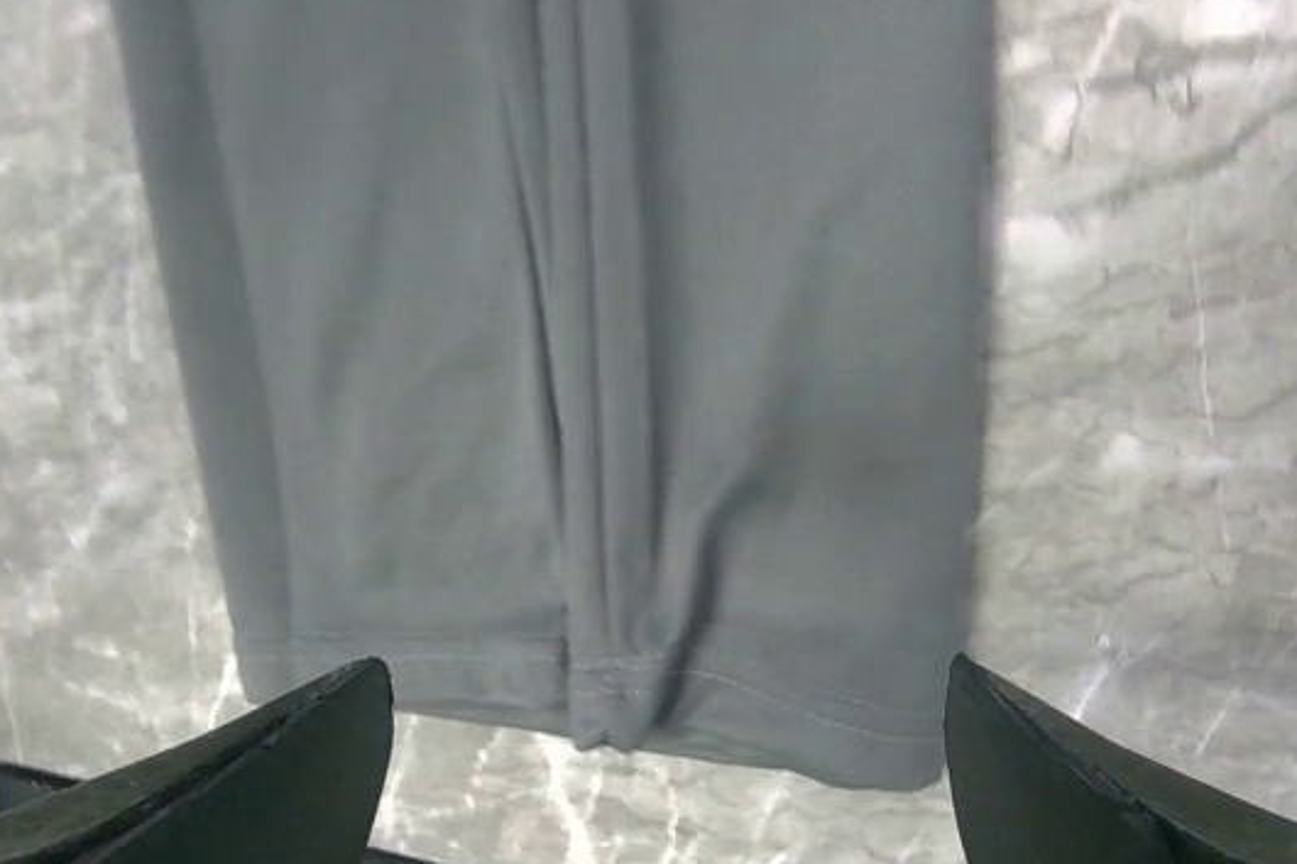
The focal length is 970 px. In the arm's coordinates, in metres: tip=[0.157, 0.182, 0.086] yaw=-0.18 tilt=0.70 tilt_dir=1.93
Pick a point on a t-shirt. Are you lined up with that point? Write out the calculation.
T-shirt: at (576, 292)
Going straight down, the gripper lands at: (817, 557)
Offset right in the image ≈ -0.059 m
Offset up in the image ≈ 0.058 m
Image right, in the arm's axes = (cos(yaw), sin(yaw)) = (cos(-0.18), sin(-0.18)) = (0.984, -0.179)
Image up, in the arm's axes = (-sin(yaw), cos(yaw)) = (0.179, 0.984)
Move = offset right × image right + offset up × image up = -0.059 × (0.984, -0.179) + 0.058 × (0.179, 0.984) = (-0.048, 0.068) m
Target = tip + move = (0.157, 0.182) + (-0.048, 0.068) = (0.109, 0.250) m
Distance to move = √((-0.048)² + 0.068²) = 0.083 m
Lined up (within 0.02 m)? 0.083 ≥ 0.02, so no
